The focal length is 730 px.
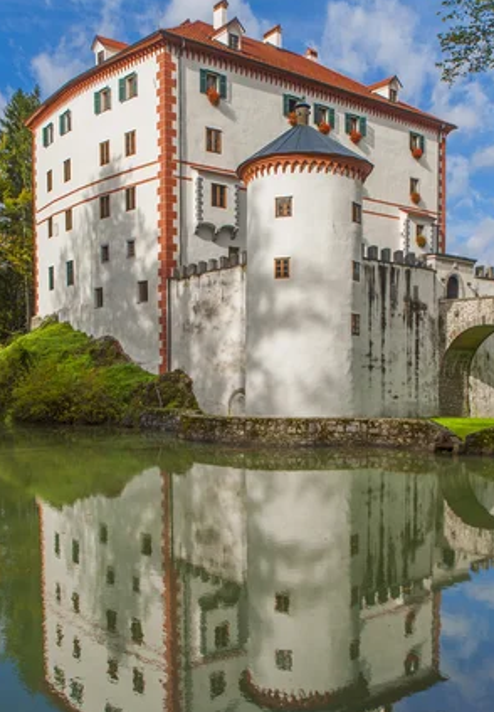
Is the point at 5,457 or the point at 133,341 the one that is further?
the point at 133,341

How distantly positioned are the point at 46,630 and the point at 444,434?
15.4 meters

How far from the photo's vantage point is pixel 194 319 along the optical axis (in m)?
29.2

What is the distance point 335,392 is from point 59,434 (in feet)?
34.1

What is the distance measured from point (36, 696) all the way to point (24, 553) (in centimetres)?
434

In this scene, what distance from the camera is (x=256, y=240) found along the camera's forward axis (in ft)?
82.8

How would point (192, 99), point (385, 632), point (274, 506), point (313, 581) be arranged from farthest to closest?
1. point (192, 99)
2. point (274, 506)
3. point (313, 581)
4. point (385, 632)

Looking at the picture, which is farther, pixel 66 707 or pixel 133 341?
pixel 133 341

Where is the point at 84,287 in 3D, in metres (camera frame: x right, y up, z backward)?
(-7.80, 3.24, -35.94)

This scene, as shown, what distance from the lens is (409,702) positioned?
5.21 meters

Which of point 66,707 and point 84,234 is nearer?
point 66,707

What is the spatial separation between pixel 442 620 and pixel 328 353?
1727 centimetres

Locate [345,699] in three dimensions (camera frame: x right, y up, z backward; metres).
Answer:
(0.74, -2.60, -5.33)

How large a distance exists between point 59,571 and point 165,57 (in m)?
25.9

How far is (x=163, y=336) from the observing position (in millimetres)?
30465

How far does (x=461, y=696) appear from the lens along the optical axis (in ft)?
17.2

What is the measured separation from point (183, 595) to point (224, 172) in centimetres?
2620

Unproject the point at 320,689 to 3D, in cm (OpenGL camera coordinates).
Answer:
(57, -262, -554)

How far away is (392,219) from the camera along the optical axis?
37780mm

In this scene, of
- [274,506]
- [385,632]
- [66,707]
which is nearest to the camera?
[66,707]

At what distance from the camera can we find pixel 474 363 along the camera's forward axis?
102 ft

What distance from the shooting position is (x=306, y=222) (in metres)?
24.4

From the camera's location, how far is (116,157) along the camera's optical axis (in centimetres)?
3327
